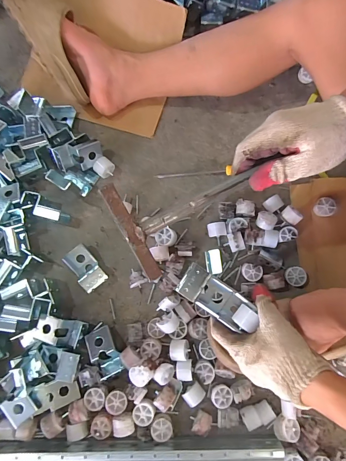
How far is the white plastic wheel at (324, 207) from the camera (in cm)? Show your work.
Edges: (312, 207), (337, 207)
Real span ≈ 4.5 cm
Span in the image = 337 - 312 = 25 px
Focal length ≈ 300 px
Depth = focal length * real span / span in the image = 300 * 4.5 / 25 = 54.0 cm
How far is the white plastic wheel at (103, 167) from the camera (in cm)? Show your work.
Edges: (96, 160), (112, 175)
Real span ≈ 4.4 cm
Span in the image = sqrt((112 - 96)^2 + (175 - 160)^2) = 22 px
Depth = focal length * real span / span in the image = 300 * 4.4 / 22 = 60.0 cm
